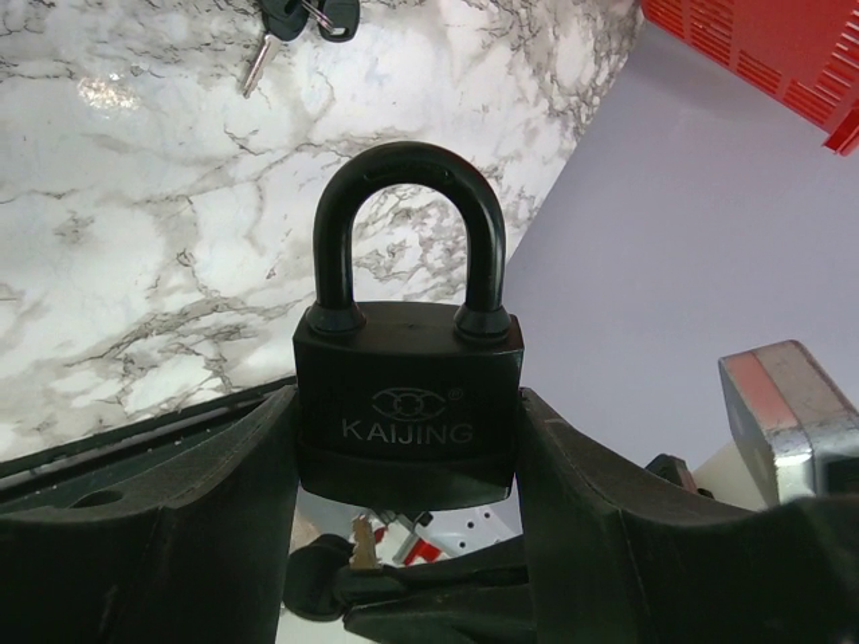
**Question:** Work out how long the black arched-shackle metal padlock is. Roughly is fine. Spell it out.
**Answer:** eight centimetres

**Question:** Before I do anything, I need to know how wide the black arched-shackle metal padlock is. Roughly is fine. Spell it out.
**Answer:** five centimetres

